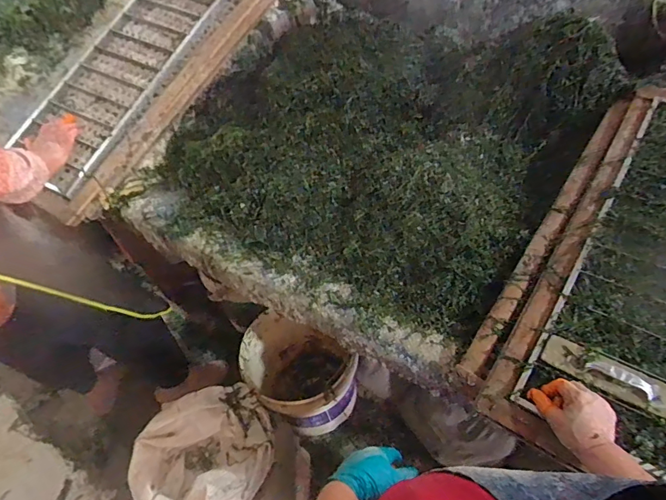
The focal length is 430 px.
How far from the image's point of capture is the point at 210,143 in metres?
1.15

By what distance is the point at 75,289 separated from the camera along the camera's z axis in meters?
1.22

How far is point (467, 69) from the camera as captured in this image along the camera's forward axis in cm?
123.2

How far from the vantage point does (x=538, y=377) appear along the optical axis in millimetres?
658

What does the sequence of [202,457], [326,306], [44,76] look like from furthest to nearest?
[44,76], [202,457], [326,306]

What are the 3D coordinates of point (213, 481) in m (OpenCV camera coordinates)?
(-0.283, 0.553, 1.033)

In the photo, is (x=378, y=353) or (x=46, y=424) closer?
(x=378, y=353)

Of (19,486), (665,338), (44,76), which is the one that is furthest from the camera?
(19,486)

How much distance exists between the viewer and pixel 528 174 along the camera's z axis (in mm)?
1063

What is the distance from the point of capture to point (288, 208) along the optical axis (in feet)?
3.33

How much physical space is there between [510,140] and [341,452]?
1135 millimetres

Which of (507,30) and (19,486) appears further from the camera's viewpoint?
(19,486)

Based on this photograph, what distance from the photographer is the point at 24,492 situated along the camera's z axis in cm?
158.6

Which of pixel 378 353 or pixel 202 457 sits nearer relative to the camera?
pixel 378 353

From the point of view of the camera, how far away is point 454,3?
4.789 ft

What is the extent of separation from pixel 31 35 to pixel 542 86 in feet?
4.57

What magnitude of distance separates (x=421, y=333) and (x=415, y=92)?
31.75 inches

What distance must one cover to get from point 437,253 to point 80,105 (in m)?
1.04

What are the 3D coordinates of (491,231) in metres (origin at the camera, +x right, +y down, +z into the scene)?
(0.328, -0.037, 0.874)

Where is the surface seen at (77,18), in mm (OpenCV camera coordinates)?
(-720, -656, 1388)

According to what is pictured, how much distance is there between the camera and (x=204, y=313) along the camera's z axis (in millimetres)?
1920

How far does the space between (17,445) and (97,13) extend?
4.981 feet

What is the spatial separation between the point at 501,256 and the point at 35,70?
135.0 centimetres
